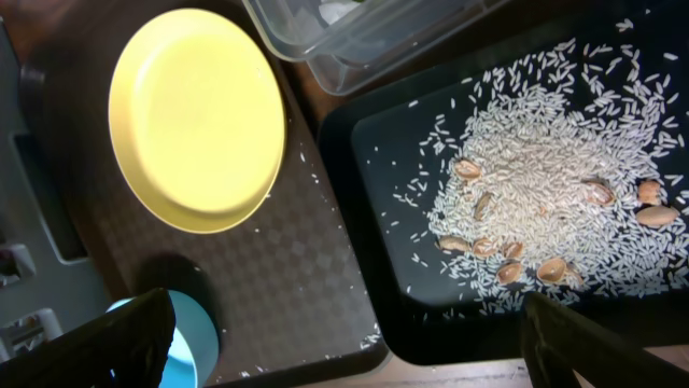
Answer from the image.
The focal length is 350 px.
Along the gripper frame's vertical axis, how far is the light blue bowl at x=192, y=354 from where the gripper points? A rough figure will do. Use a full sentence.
The gripper's vertical error to the light blue bowl at x=192, y=354, expressed in its own frame, is 18 centimeters down.
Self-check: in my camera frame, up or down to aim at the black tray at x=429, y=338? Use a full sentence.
Per the wrist feed, pointing the jaws at the black tray needs a move down.
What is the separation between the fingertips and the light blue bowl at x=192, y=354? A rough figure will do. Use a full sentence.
The straight-line distance between the gripper tips and the light blue bowl is 27 centimeters.
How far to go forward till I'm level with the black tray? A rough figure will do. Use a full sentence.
Along the tool axis, the black tray sits beyond the tool tip by 12 centimeters.
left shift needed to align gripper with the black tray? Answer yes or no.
no
